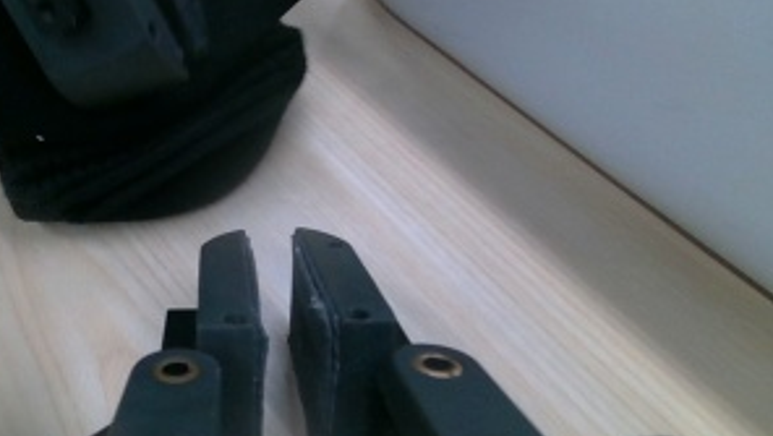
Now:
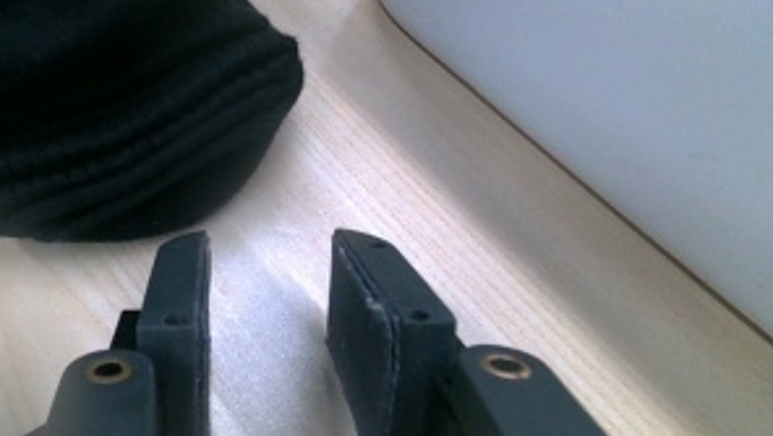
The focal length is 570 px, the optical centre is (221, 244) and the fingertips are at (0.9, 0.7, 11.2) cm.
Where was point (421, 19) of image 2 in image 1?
[410, 2]
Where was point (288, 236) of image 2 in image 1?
[290, 202]
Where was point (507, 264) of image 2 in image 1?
[497, 221]
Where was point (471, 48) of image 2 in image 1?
[457, 25]
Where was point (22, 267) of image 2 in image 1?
[50, 245]
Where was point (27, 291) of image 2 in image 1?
[56, 268]
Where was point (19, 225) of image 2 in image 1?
[56, 210]
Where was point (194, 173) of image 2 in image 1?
[214, 150]
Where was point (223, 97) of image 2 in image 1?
[236, 85]
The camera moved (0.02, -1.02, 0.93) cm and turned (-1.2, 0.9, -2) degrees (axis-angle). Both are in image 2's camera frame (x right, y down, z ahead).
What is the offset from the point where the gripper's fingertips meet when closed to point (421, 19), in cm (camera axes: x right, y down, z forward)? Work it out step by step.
Match in image 1: (410, 2)
Lens distortion: small
Without the rotation = (410, 2) rotated by (1.2, -0.9, 2) degrees = (410, -4)
Parallax in y = -4 - 19 = -23 px
Pixels from centre = -4 - 244 = -248 px
Depth = (focal length × move down - pixels from centre × move ahead) / parallax = (570 × (-1.02) - (-248) × 0.93) / (-23) = (-581.4 - (-230.64)) / (-23) = -350.76 / (-23) = 15.3 cm
Right of the camera = (x - centre x) × depth / focal length = (421 - 221) × 15.3 / 570 = 5.4 cm
Down from the camera = (y - centre y) × depth / focal length = (19 - 244) × 15.3 / 570 = -6.0 cm
Offset = (right, down, depth) - fingertips = (5.4, -6.0, 15.3) - (0.9, 0.7, 11.2) = (4.5, -6.7, 4.1) cm
Between the fingers? no
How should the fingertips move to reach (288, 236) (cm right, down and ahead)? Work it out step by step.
Match in image 1: (290, 202)
Lens distortion: small
Without the rotation = (290, 202) rotated by (1.2, -0.9, 2) degrees = (283, 192)
Parallax in y = 192 - 236 = -44 px
Pixels from centre = 192 - 244 = -52 px
Depth = (focal length × move down - pixels from centre × move ahead) / parallax = (570 × (-1.02) - (-52) × 0.93) / (-44) = (-581.4 - (-48.36)) / (-44) = -533.04 / (-44) = 12.1 cm
Right of the camera = (x - centre x) × depth / focal length = (288 - 221) × 12.1 / 570 = 1.4 cm
Down from the camera = (y - centre y) × depth / focal length = (236 - 244) × 12.1 / 570 = -0.2 cm
Offset = (right, down, depth) - fingertips = (1.4, -0.2, 12.1) - (0.9, 0.7, 11.2) = (0.5, -0.9, 0.9) cm
Between the fingers? maybe
